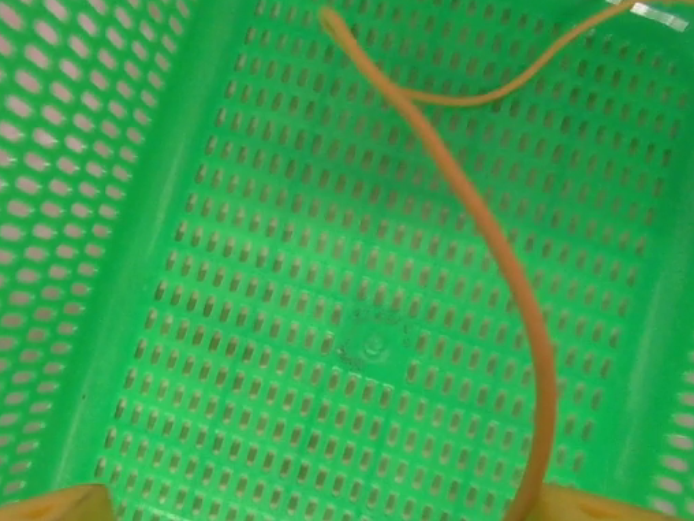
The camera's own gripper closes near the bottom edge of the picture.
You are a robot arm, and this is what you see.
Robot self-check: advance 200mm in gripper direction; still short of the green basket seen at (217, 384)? No.
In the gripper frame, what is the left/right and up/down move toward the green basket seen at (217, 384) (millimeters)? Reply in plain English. The gripper should go 35mm to the left and 40mm down.
